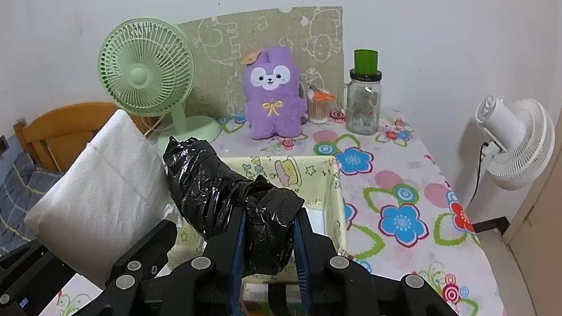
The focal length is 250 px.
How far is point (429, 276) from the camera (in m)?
0.237
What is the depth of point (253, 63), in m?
0.562
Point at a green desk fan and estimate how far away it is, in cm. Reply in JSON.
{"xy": [146, 60], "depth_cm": 39.9}
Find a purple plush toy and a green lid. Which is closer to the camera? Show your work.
Purple plush toy: at (275, 109), depth ≈ 53.4 cm
Green lid: at (365, 60), depth ≈ 45.2 cm
Compare the depths: 45.2 < 53.4
Answer: green lid
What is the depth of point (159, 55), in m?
0.401
